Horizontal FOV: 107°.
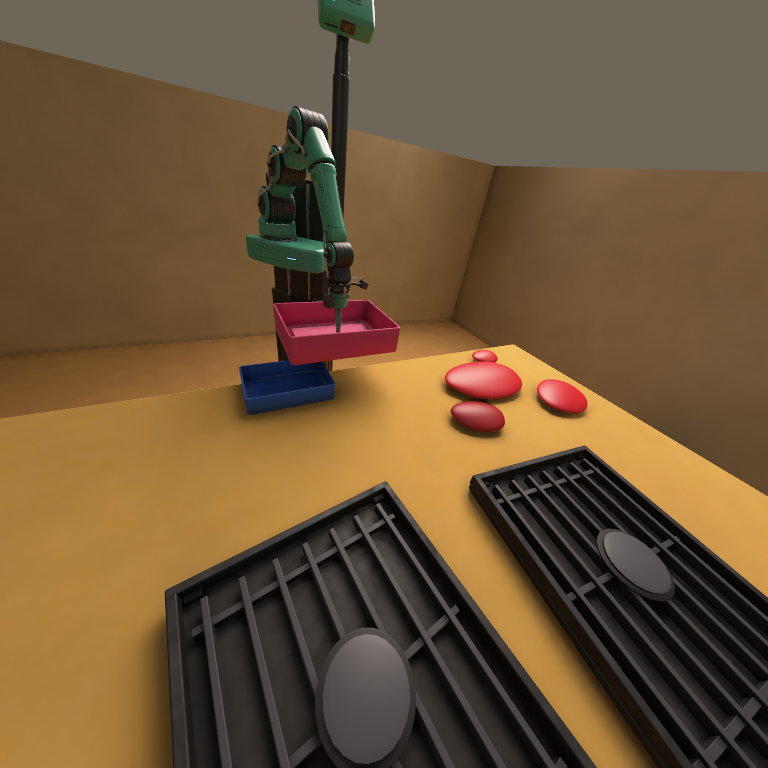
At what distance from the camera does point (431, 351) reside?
3.014m

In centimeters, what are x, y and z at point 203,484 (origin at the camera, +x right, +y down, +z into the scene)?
(-39.3, 21.9, 61.1)

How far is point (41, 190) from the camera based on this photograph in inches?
66.88

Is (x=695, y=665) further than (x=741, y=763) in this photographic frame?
Yes

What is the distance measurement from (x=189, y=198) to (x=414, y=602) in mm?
2709

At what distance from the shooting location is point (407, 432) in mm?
828

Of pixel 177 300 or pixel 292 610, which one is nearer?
pixel 292 610

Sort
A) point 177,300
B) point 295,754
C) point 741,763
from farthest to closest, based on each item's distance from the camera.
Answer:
point 177,300 > point 741,763 > point 295,754

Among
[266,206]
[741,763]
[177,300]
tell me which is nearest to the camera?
[741,763]

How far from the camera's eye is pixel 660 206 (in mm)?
1872

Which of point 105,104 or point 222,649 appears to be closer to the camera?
point 222,649

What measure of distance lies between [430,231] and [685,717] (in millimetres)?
3330

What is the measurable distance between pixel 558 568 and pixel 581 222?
2.751 m

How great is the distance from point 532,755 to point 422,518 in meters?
0.329

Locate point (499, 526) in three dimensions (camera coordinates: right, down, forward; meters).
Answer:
(0.248, 0.306, 0.602)

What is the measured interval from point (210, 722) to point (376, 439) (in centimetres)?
54.9

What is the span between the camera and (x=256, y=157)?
6.714ft

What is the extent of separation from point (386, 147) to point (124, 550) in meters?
3.008

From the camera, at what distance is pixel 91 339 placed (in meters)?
2.210

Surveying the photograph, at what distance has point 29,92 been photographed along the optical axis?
59.09 inches

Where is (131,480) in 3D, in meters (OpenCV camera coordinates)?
(-0.537, 0.205, 0.596)

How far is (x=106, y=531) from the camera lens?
20.14 inches

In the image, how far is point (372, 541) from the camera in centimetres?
51.5
